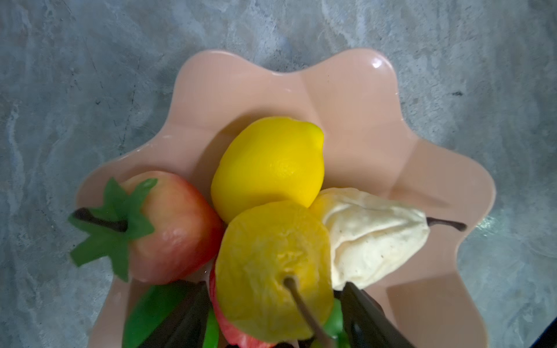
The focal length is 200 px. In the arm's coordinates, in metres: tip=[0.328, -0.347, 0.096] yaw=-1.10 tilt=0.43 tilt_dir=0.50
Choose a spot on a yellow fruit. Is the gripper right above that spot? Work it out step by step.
Yellow fruit: pixel (271, 168)
Where the gripper would land: (272, 291)
Offset right in the picture ≈ 0.000 m
Offset up in the picture ≈ 0.056 m
Picture right, in the arm's axes = (cos(yaw), sin(yaw)) = (cos(-1.10), sin(-1.10)) = (0.454, -0.891)
Picture up, in the arm's axes = (-sin(yaw), cos(yaw)) = (0.891, 0.454)
Move = offset right × picture right + offset up × picture up = 0.000 × (0.454, -0.891) + 0.056 × (0.891, 0.454) = (0.050, 0.025) m
New position = tip + move = (0.328, -0.347) + (0.050, 0.025) = (0.378, -0.322) m
Distance to move = √(0.050² + 0.025²) = 0.056 m
Lined up (within 0.02 m)? 0.056 ≥ 0.02, so no
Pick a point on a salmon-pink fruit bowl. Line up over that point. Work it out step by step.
Salmon-pink fruit bowl: pixel (341, 94)
Where the gripper would land: (272, 291)
Offset right in the picture ≈ 0.045 m
Offset up in the picture ≈ 0.101 m
Picture right, in the arm's axes = (cos(yaw), sin(yaw)) = (cos(-1.10), sin(-1.10)) = (0.454, -0.891)
Picture up, in the arm's axes = (-sin(yaw), cos(yaw)) = (0.891, 0.454)
Move = offset right × picture right + offset up × picture up = 0.045 × (0.454, -0.891) + 0.101 × (0.891, 0.454) = (0.110, 0.006) m
New position = tip + move = (0.328, -0.347) + (0.110, 0.006) = (0.438, -0.341) m
Distance to move = √(0.110² + 0.006²) = 0.110 m
Lined up before the move (within 0.02 m)? 0.110 ≥ 0.02, so no
